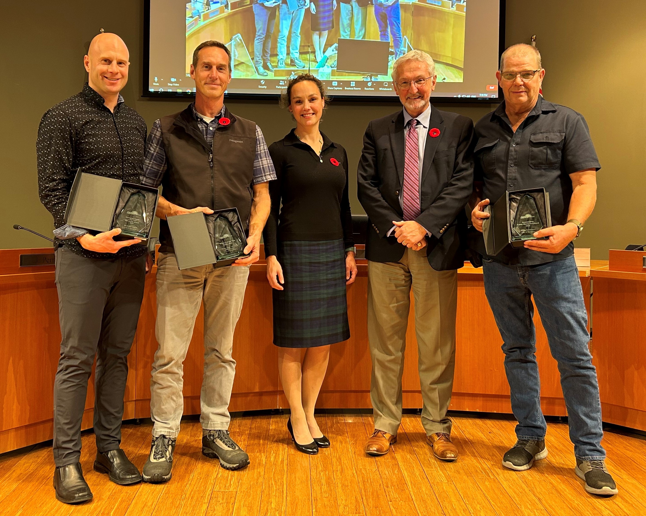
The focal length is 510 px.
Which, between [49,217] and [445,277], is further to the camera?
[49,217]

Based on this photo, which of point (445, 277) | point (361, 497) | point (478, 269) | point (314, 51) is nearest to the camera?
point (361, 497)

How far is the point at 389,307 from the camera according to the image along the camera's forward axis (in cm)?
234

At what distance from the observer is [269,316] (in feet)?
8.98

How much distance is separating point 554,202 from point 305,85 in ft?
3.83

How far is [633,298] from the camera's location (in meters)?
2.52

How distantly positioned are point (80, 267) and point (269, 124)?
9.42 ft

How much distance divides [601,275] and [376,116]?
2.45m

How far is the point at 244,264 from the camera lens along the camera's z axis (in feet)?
6.87

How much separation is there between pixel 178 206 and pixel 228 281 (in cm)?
37

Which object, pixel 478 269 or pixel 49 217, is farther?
pixel 49 217

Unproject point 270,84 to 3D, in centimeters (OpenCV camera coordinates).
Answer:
(-44, -147, 433)

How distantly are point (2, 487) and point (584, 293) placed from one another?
9.17 feet

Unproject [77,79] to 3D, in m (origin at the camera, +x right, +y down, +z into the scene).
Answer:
(-2.08, -1.51, 4.33)

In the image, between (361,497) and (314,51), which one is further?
(314,51)

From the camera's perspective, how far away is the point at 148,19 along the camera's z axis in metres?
4.26

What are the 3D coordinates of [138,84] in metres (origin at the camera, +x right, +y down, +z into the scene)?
(-1.58, -1.48, 4.36)

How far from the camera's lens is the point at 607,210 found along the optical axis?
4457 millimetres

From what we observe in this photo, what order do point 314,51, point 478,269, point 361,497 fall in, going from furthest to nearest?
point 314,51, point 478,269, point 361,497

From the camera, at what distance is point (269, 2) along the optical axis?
14.0 feet

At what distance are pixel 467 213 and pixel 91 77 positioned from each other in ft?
5.40

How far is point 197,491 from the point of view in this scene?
6.42ft

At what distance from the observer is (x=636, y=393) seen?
2.54 metres
